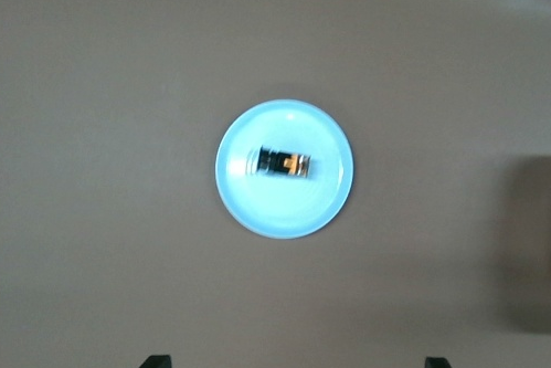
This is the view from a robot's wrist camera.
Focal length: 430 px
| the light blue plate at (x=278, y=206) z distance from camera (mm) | 596 |
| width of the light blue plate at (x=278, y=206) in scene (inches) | 7.4 |
